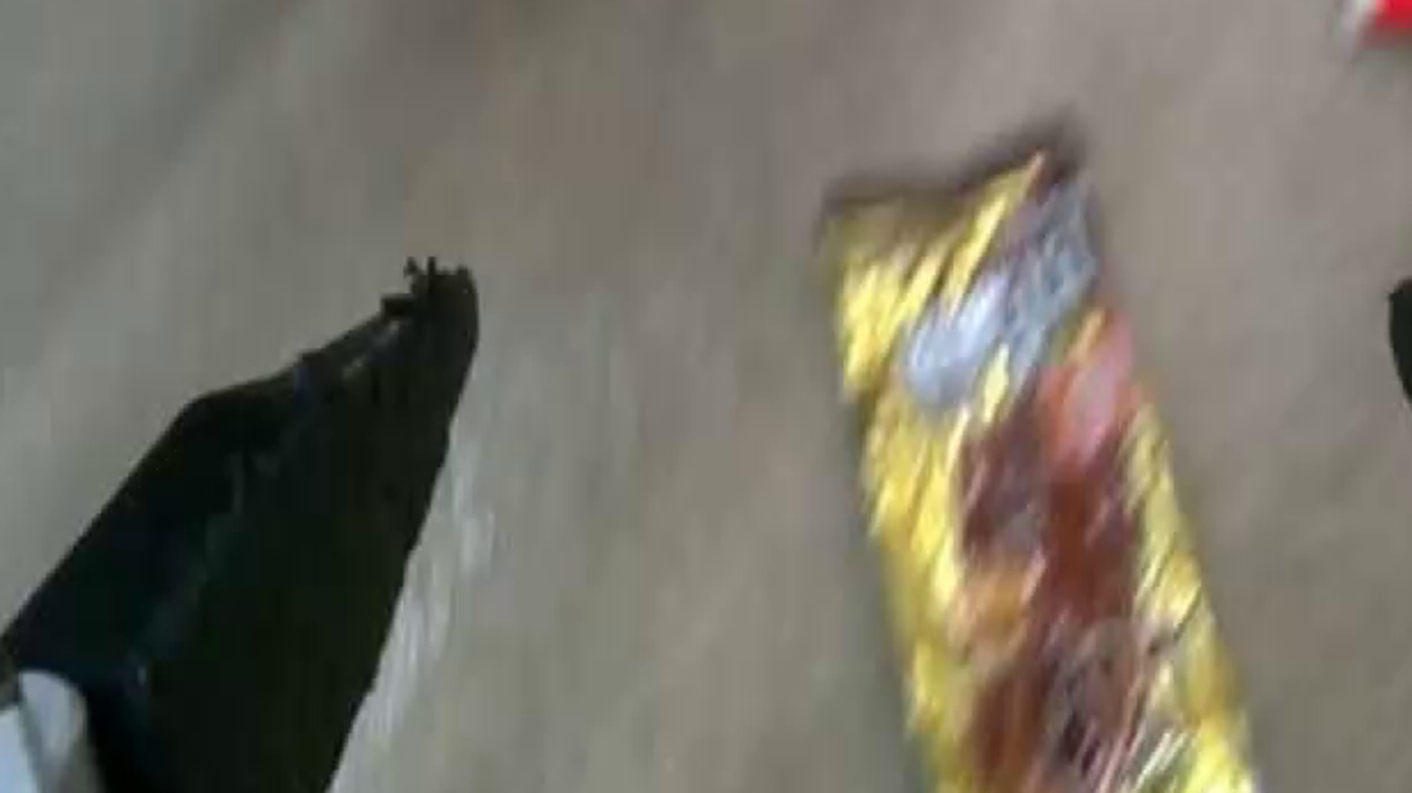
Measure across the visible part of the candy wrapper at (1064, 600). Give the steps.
Real size ≈ 7.4 cm
Edges: (893, 635), (1198, 573)
Apparent size = sqrt((1198 - 893)^2 + (635 - 573)^2) = 311 px
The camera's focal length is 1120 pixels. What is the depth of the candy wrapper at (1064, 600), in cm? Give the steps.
Distance = focal length * real size / apparent size = 1120 * 7.4 / 311 = 26.6 cm
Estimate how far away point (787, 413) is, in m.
0.31
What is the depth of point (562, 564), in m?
0.31
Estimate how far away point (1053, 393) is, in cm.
29.0
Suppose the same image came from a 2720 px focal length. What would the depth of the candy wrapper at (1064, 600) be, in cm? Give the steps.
Distance = focal length * real size / apparent size = 2720 * 7.4 / 311 = 64.7 cm
